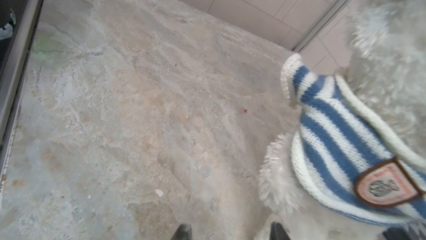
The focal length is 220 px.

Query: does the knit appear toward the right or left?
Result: right
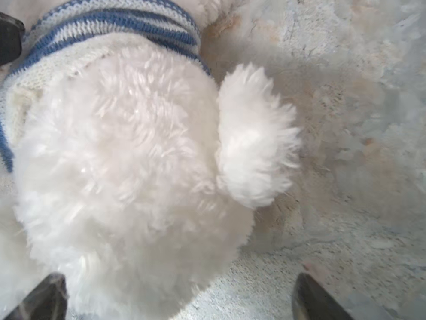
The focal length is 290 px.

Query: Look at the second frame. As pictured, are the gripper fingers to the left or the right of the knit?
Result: right
